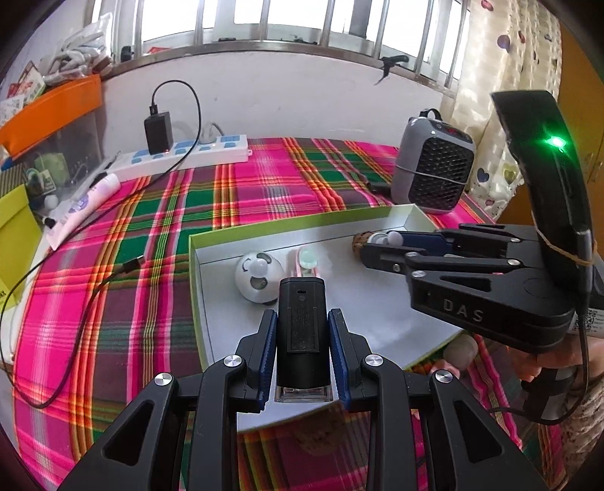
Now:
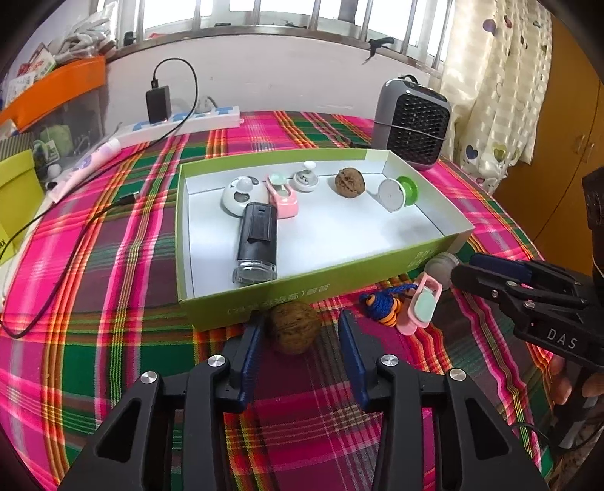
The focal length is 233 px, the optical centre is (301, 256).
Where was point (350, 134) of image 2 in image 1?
[366, 169]
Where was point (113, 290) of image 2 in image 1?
[133, 382]
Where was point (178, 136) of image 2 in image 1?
[181, 172]
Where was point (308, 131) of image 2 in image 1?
[322, 167]
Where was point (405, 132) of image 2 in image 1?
[428, 179]
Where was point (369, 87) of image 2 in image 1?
[381, 109]
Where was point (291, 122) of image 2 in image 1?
[302, 155]
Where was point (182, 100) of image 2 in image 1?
[184, 123]
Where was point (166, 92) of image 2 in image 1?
[166, 119]
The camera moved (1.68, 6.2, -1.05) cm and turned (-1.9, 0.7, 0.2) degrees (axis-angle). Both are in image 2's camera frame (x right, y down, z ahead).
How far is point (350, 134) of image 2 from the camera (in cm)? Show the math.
Match in image 1: (366, 169)
Lens distortion: too large to triangulate
Estimated depth ≈ 38.5 cm
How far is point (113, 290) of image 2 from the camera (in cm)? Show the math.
Match in image 1: (133, 382)
Lens distortion: too large to triangulate
Estimated depth ≈ 12.9 cm
